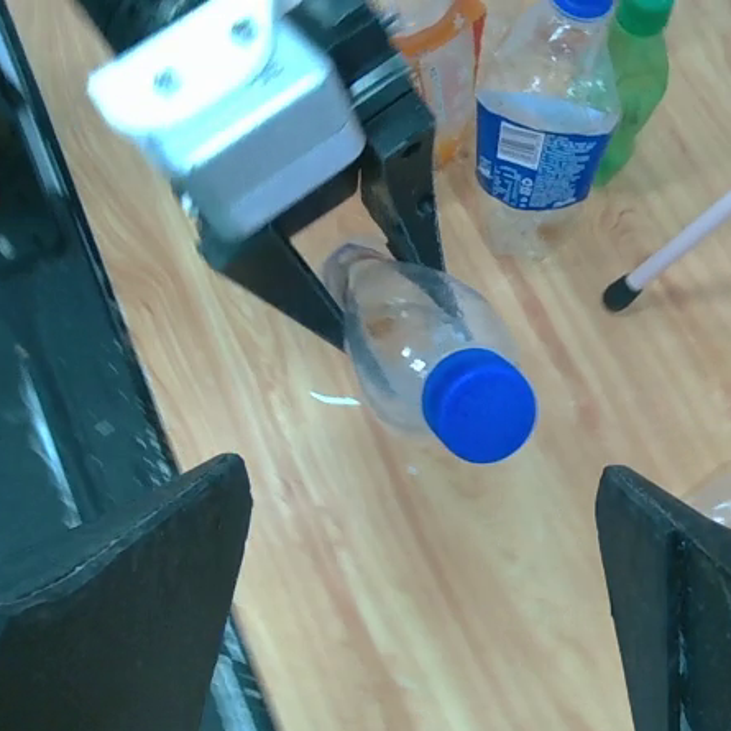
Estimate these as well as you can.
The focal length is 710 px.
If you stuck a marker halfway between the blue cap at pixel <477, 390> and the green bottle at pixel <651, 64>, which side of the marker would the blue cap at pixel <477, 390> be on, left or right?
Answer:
Left.
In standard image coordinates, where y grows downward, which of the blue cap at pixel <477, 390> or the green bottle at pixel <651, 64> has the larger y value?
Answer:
The blue cap.
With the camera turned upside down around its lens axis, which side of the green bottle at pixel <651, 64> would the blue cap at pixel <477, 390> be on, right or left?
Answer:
Right.
